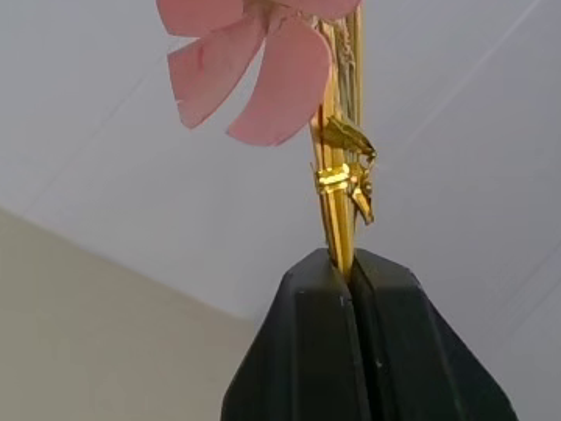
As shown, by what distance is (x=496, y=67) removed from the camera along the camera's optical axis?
2.625 feet

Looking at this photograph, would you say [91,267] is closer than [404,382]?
No

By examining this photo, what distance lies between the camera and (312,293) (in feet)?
0.26

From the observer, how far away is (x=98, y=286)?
582 mm

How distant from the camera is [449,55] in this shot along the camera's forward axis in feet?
2.45

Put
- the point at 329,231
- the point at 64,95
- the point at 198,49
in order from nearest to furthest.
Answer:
the point at 329,231, the point at 198,49, the point at 64,95

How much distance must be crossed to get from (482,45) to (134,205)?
1.530 feet

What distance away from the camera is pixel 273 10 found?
108mm

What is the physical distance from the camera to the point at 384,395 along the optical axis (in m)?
0.07

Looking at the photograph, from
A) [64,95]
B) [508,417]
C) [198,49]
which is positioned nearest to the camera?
[508,417]

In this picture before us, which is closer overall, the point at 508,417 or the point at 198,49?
the point at 508,417

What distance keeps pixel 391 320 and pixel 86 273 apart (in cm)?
54.8

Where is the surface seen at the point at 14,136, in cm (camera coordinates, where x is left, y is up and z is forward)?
(21.8, 6.1, 50.4)

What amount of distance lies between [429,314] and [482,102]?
0.81 metres

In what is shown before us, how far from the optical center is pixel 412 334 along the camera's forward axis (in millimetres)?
70

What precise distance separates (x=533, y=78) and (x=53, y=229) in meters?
0.66

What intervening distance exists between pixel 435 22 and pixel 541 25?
192 millimetres

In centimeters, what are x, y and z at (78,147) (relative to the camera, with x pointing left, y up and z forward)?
(17.9, 5.6, 54.6)

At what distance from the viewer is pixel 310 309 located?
0.244 ft

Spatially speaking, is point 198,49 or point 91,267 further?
point 91,267

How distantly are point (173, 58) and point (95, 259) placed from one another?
53.9 centimetres

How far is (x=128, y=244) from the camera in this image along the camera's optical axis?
650 millimetres

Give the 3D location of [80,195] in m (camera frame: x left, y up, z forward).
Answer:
(0.188, 0.014, 0.578)
